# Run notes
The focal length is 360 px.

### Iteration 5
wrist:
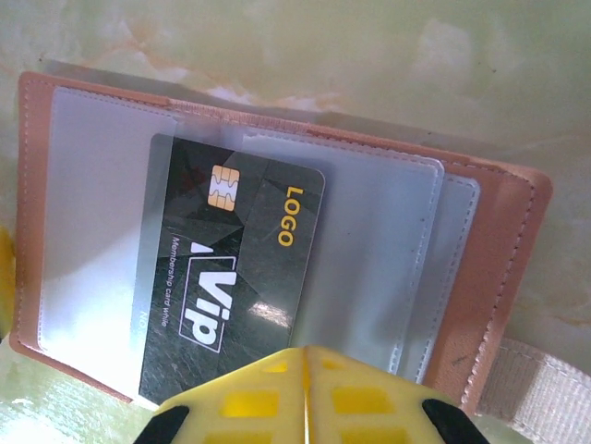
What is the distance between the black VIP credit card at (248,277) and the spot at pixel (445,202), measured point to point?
5.5 cm

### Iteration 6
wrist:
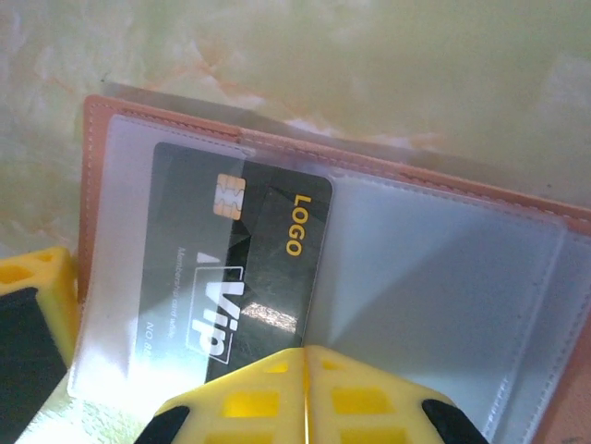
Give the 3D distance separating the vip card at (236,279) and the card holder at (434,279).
5.3 cm
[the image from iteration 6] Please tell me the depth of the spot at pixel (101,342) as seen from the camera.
12.6 cm

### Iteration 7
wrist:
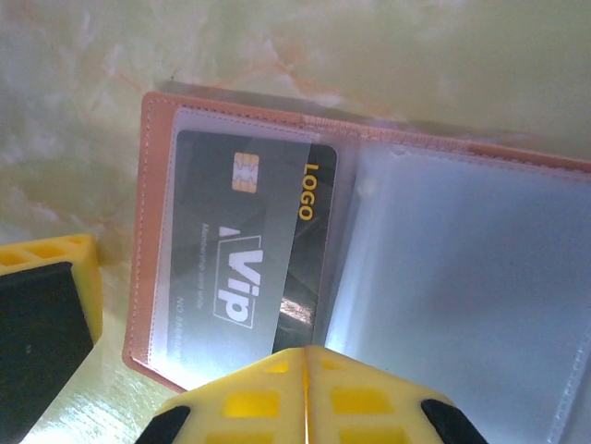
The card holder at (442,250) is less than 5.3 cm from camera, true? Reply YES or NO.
NO
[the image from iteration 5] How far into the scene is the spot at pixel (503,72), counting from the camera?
8.3 cm
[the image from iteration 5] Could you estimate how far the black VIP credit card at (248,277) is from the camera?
10.1 cm
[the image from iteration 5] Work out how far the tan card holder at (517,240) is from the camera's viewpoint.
8.5 cm
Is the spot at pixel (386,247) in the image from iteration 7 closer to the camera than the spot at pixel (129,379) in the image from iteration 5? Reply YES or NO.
YES
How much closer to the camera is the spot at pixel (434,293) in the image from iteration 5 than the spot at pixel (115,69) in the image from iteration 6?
2.7 cm
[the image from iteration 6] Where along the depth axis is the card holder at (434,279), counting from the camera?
8.7 cm
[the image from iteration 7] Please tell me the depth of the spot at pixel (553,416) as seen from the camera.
8.8 cm
